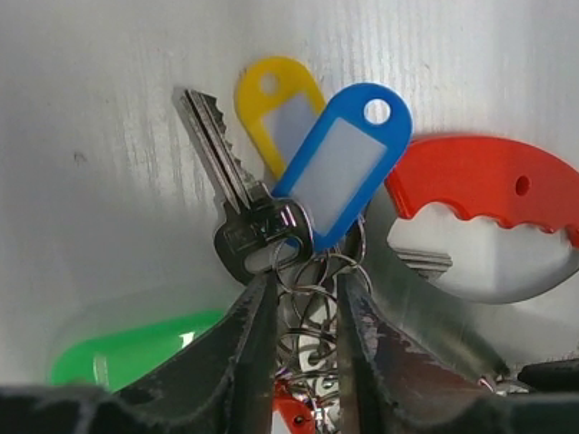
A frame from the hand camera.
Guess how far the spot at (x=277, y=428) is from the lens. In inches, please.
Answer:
That's 6.0 inches.
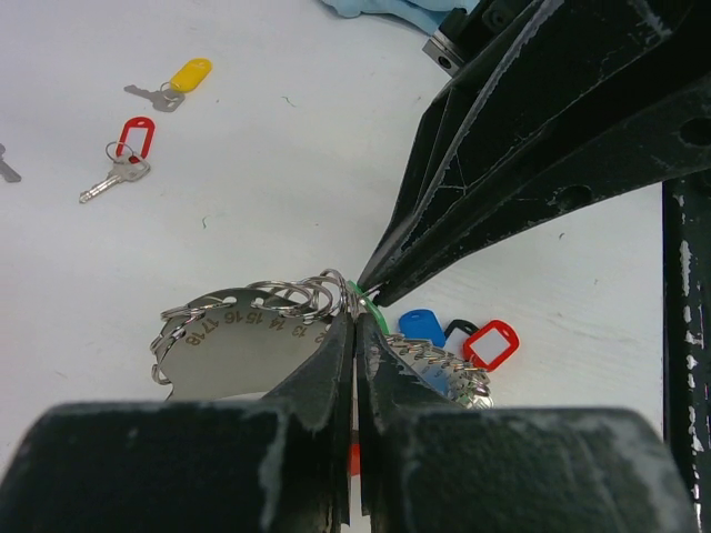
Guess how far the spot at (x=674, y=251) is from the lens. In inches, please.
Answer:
That's 12.0 inches.
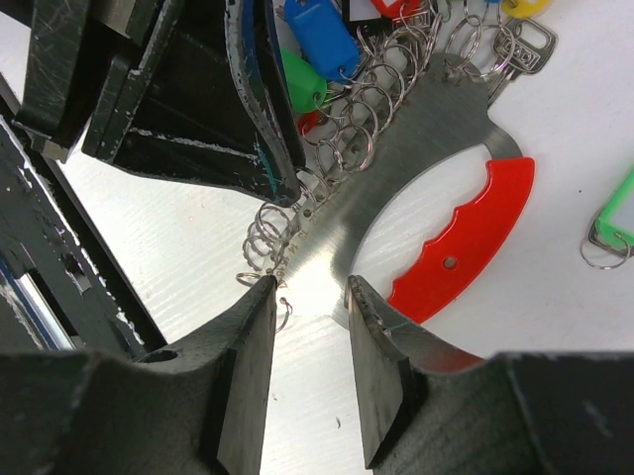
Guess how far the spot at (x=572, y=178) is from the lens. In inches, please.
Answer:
That's 6.8 inches.
